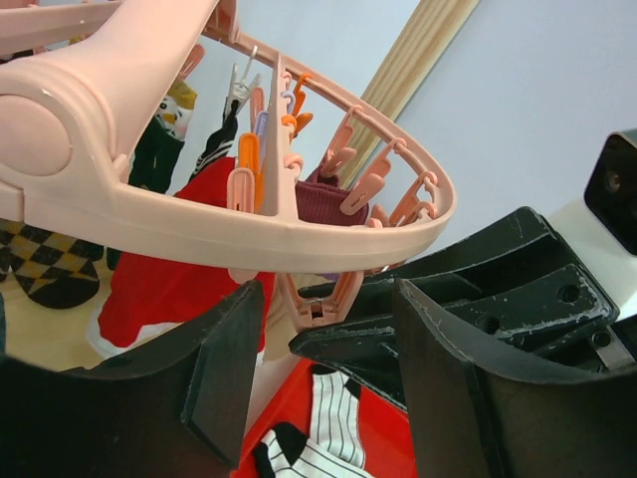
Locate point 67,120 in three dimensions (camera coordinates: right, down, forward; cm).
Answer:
(-6.9, -3.2, 10.3)

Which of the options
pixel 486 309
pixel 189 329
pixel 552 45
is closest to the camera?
pixel 189 329

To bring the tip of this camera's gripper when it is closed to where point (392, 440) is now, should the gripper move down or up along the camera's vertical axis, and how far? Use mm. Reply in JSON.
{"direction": "down", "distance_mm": 289}

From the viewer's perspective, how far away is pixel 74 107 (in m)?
0.103

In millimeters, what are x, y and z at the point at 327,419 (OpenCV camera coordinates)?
(6, 260, 559)

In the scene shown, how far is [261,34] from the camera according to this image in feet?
1.850

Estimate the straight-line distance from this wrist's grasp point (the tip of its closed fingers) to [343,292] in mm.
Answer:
27

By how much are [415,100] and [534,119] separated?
0.253 meters

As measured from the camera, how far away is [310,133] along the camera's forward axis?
806 millimetres

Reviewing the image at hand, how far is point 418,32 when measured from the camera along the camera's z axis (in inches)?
15.18

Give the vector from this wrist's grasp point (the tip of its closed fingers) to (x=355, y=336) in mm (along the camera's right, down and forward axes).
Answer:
(13, 23, 21)

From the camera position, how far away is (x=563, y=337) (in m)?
0.152

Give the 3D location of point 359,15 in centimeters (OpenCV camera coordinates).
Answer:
(6.0, -37.4, 64.3)

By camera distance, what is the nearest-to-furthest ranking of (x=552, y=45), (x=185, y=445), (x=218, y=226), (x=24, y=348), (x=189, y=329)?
(x=185, y=445) < (x=189, y=329) < (x=218, y=226) < (x=24, y=348) < (x=552, y=45)

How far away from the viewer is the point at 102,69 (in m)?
0.121

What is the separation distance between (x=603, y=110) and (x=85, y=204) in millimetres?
762

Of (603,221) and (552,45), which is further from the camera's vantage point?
(552,45)

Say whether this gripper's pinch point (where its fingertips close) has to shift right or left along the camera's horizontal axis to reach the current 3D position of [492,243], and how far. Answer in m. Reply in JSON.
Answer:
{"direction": "right", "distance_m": 0.080}

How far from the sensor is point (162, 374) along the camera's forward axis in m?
0.063

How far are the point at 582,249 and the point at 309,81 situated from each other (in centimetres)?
24.7

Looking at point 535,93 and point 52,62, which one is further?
point 535,93

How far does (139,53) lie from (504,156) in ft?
2.422

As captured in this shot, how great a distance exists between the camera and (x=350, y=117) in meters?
0.348

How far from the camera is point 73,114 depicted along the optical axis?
0.103m

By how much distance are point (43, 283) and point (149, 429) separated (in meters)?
0.539

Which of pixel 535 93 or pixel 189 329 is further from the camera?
pixel 535 93

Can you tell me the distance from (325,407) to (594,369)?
1.553 feet
